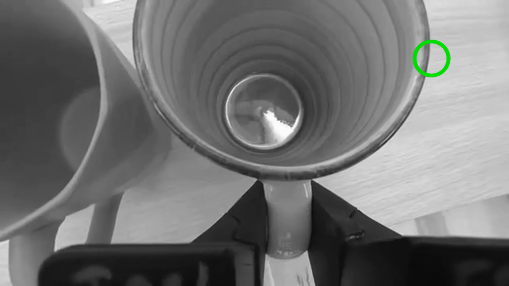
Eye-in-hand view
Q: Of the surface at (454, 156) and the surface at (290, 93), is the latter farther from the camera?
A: no
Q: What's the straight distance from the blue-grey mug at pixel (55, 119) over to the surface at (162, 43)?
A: 0.120 meters
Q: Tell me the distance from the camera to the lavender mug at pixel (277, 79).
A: 0.155 meters
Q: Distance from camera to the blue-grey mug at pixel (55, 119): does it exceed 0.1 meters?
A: yes
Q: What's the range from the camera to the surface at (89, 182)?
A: 0.080 meters
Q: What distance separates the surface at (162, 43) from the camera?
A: 0.081 meters
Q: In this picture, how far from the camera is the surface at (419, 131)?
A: 0.181 meters
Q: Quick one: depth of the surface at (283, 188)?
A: 0.085 meters
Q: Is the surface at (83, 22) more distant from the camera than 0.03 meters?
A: yes
